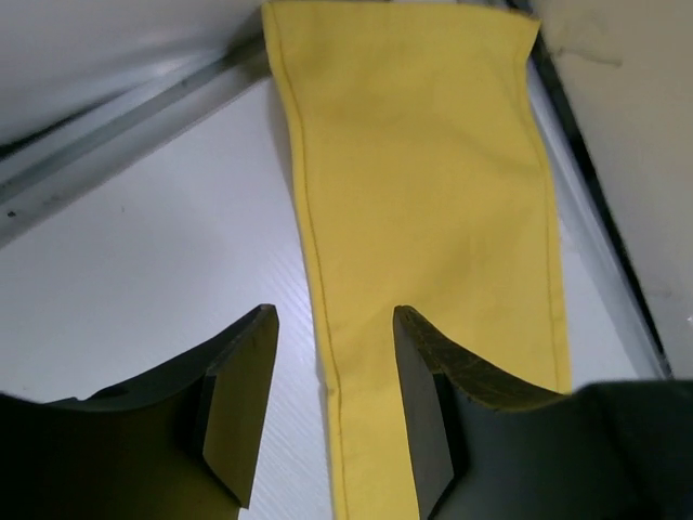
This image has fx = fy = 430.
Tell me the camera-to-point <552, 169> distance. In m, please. 0.355 m from the camera.
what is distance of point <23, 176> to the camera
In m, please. About 0.224 m.
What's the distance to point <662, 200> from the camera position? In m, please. Its depth is about 0.337 m.
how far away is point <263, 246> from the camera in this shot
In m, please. It's roughly 0.262 m from the lens.
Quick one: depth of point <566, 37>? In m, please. Depth: 0.315 m.
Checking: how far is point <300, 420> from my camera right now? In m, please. Looks like 0.279 m.
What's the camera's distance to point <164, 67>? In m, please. Somewhere near 0.249 m.
